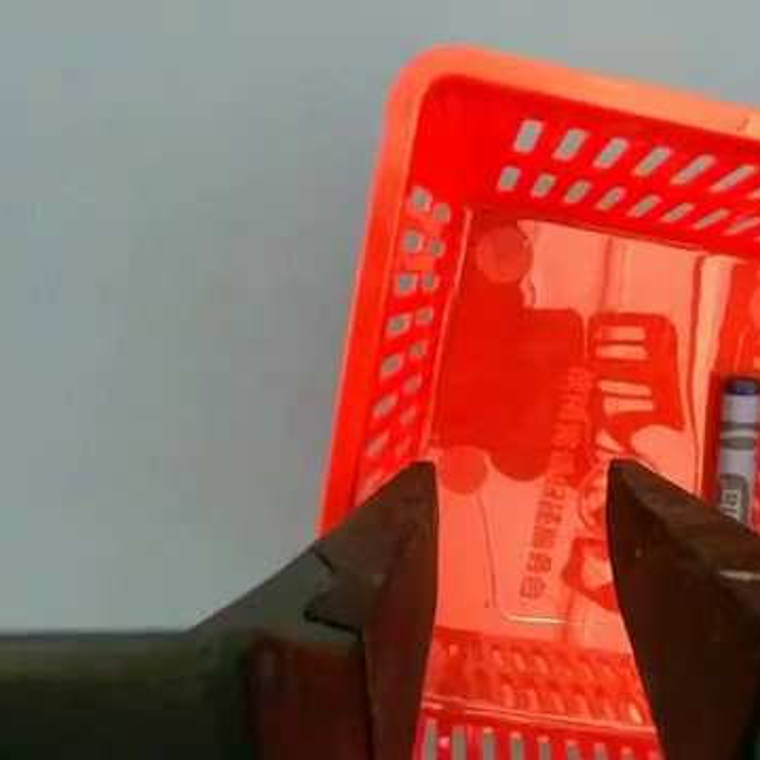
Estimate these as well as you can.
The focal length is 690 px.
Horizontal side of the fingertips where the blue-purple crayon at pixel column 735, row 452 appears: right
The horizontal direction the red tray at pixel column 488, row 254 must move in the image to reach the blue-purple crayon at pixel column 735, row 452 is right.
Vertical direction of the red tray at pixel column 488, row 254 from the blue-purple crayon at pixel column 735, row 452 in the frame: up
